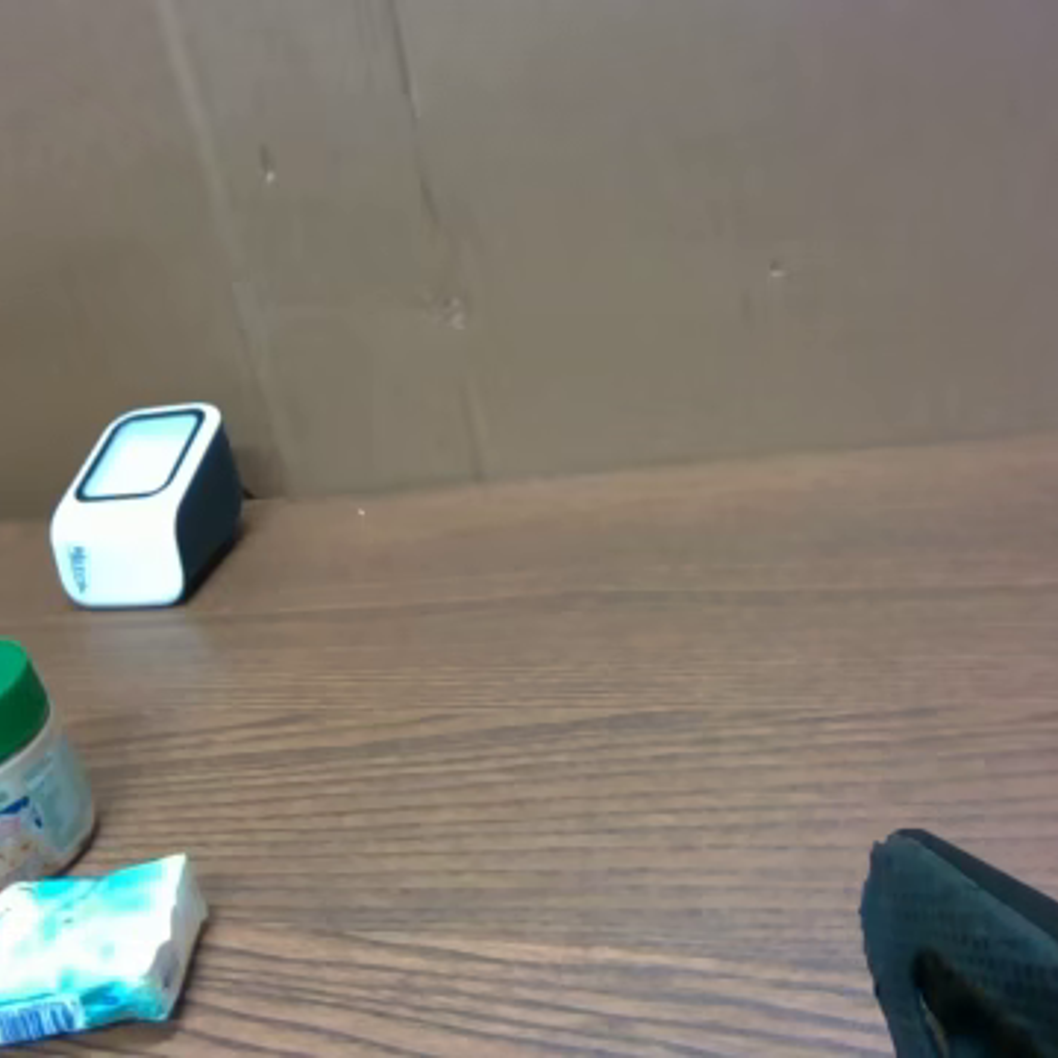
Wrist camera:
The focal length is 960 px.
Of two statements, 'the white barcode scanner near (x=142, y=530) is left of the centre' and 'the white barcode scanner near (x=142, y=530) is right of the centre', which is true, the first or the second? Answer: The first.
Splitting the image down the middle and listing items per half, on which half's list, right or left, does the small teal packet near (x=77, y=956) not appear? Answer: Right.
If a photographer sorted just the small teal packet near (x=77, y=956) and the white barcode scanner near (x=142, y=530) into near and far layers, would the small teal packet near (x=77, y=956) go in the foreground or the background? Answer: The foreground.
